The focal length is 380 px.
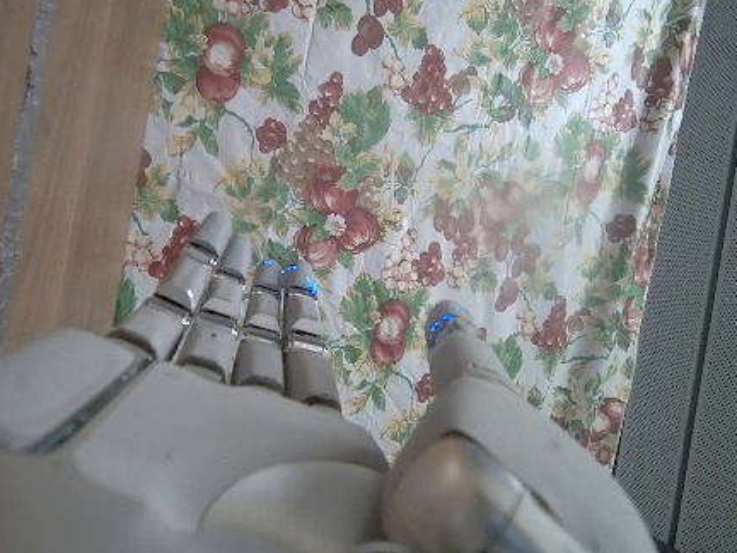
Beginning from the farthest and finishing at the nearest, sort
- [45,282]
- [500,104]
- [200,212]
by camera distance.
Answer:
[500,104] > [200,212] > [45,282]

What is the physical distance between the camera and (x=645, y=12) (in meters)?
0.709

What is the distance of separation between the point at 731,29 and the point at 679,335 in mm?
852

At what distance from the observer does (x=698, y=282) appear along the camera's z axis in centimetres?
127.8

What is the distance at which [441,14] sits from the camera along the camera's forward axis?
23.28 inches

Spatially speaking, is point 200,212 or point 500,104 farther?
point 500,104

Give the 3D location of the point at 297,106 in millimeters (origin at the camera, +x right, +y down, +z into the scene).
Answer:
(-101, -216, 528)

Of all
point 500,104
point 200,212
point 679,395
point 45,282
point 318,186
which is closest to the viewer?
point 45,282

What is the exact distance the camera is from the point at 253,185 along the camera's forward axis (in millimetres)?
510

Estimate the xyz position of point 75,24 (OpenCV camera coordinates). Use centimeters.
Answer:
(-21.0, -16.7, 25.5)

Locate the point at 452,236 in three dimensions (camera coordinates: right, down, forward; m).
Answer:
(0.125, -0.056, 0.615)

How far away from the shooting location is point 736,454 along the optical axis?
3.745ft

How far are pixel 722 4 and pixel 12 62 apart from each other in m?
1.826

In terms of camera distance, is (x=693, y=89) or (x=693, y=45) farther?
(x=693, y=89)

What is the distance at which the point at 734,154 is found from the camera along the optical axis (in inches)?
50.01

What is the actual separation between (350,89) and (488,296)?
0.360 m

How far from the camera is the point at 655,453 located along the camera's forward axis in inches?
50.81

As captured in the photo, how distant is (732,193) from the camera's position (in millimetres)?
1256

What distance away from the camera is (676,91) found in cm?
72.0

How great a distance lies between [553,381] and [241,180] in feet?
1.956

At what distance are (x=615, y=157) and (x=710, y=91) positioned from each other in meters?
0.940

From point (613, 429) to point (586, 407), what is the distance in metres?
0.080

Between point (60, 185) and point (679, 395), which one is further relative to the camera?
point (679, 395)
